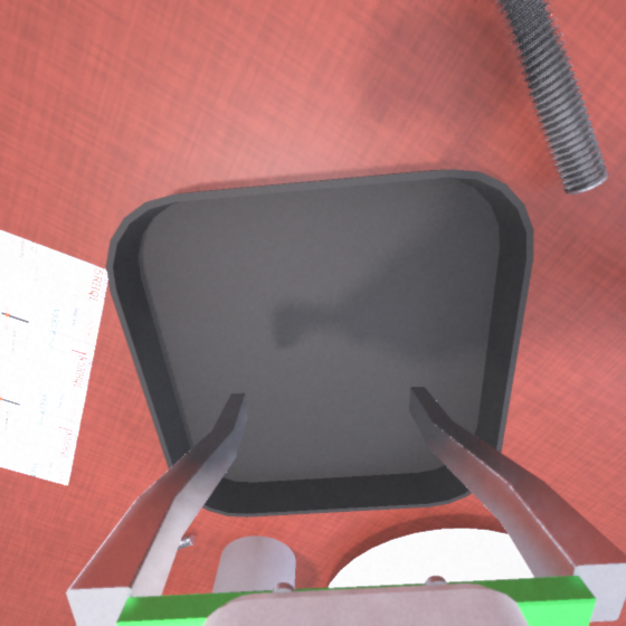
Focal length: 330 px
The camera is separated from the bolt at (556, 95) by 6.4 in.
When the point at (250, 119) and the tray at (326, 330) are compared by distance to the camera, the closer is the point at (250, 119).
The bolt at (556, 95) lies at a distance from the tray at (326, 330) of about 6.9 in.
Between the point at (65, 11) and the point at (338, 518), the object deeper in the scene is the point at (338, 518).
